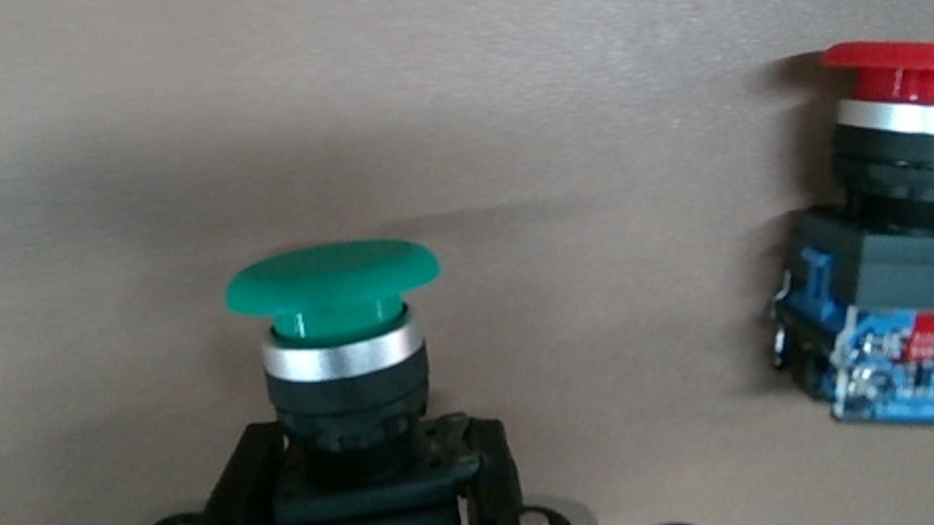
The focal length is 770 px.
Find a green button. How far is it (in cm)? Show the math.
Location: (328, 297)
Edges: (238, 312), (438, 274)
Size in the image = sqrt((438 - 238)^2 + (312 - 274)^2) = 204 px
True size ≈ 3.6 cm
Distance from the camera = focal length * true size / size in the image = 770 * 3.6 / 204 = 13.6 cm
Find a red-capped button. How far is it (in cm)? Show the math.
Location: (899, 70)
Edges: (931, 104), (933, 43)
Size in the image = sqrt((933 - 931)^2 + (104 - 43)^2) = 61 px
True size ≈ 1.2 cm
Distance from the camera = focal length * true size / size in the image = 770 * 1.2 / 61 = 15.1 cm
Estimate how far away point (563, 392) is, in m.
0.180
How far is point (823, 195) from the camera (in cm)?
17.7
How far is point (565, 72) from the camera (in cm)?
17.3
